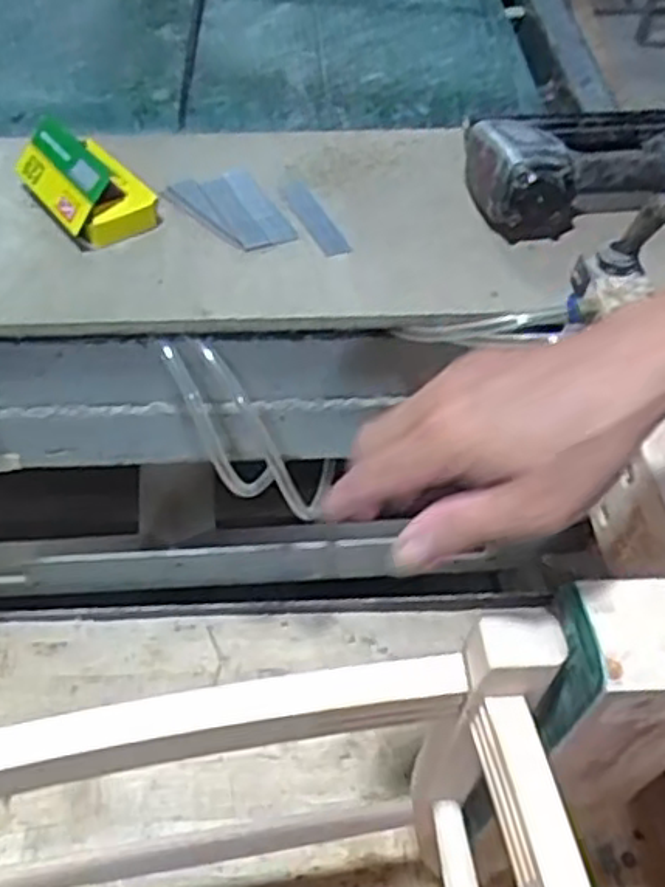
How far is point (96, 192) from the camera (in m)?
0.708
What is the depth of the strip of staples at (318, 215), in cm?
75.4
